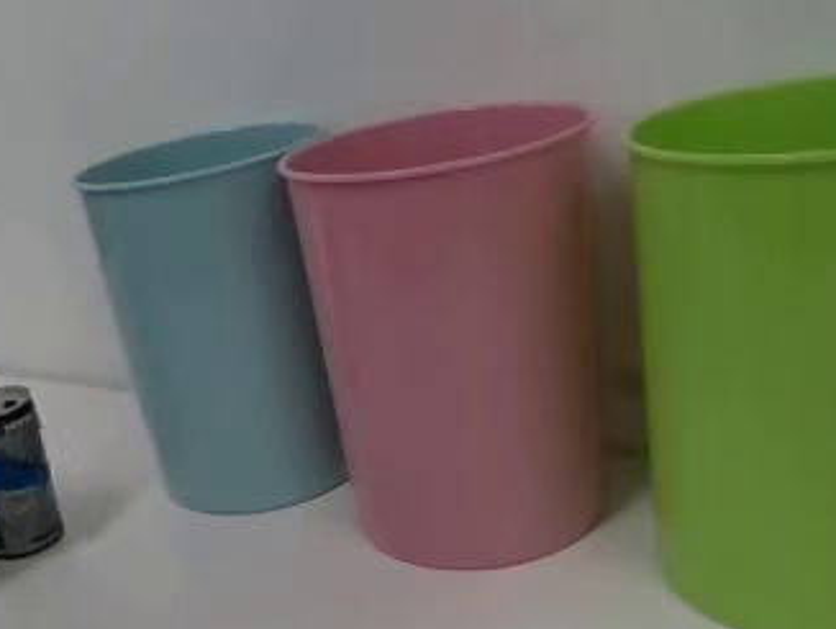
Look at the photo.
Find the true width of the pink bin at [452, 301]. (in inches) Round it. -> 5
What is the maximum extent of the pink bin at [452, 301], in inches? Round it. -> 10
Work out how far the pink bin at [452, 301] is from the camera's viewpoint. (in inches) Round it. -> 18
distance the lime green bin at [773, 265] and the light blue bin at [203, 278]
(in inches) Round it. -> 12
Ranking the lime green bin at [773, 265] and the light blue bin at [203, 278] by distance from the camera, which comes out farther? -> light blue bin
